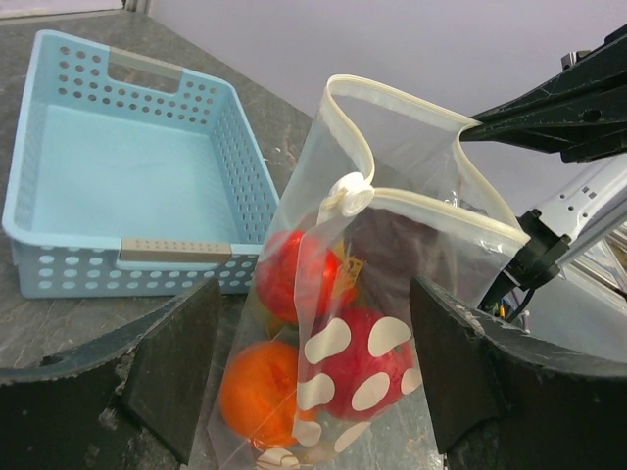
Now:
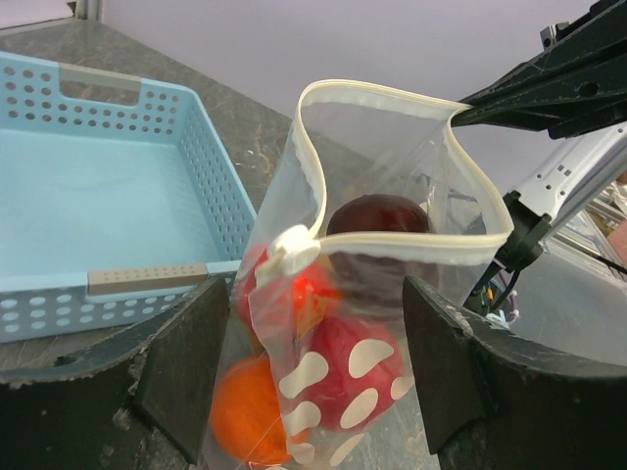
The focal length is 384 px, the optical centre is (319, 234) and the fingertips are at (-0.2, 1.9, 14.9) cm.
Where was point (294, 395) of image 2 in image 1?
[315, 361]
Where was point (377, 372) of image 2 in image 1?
[392, 357]
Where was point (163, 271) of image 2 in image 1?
[190, 246]
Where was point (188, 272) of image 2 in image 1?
[213, 250]
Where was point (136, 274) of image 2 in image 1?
[165, 245]
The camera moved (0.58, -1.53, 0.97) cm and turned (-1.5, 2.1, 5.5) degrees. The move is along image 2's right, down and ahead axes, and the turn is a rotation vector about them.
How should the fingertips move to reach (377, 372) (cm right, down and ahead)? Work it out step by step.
In image 1: (392, 357)
Lens distortion: small
Corrected for the turn = (392, 357) rotated by (1.5, -2.1, -5.5) degrees = (388, 338)
Parallax in y = 338 - 372 = -34 px
Pixels from centre = 338 - 234 = 104 px
Depth = (focal length · move down - pixels from centre · move ahead) / parallax = (384 · (-1.53) - 104 · 0.97) / (-34) = (-587.52 - 100.88) / (-34) = -688.4 / (-34) = 20.2 cm
Right of the camera = (x - centre x) · depth / focal length = (377 - 319) · 20.2 / 384 = 3.1 cm
Down from the camera = (y - centre y) · depth / focal length = (372 - 234) · 20.2 / 384 = 7.3 cm
From the fingertips = (right, down, depth) - fingertips = (3.1, 7.3, 20.2) - (-0.2, 1.9, 14.9) = (3.3, 5.4, 5.3) cm
If I closed now, would that point be between the fingertips? no
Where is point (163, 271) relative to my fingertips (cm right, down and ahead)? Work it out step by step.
In image 1: (190, 246)
Lens distortion: small
Corrected for the turn = (190, 246) rotated by (1.5, -2.1, -5.5) degrees = (176, 249)
Parallax in y = 249 - 271 = -22 px
Pixels from centre = 249 - 234 = 15 px
Depth = (focal length · move down - pixels from centre · move ahead) / parallax = (384 · (-1.53) - 15 · 0.97) / (-22) = (-587.52 - 14.55) / (-22) = -602.07 / (-22) = 27.4 cm
Right of the camera = (x - centre x) · depth / focal length = (163 - 319) · 27.4 / 384 = -11.1 cm
Down from the camera = (y - centre y) · depth / focal length = (271 - 234) · 27.4 / 384 = 2.6 cm
From the fingertips = (right, down, depth) - fingertips = (-11.1, 2.6, 27.4) - (-0.2, 1.9, 14.9) = (-10.9, 0.7, 12.5) cm
If I closed now, would that point be between the fingertips? no
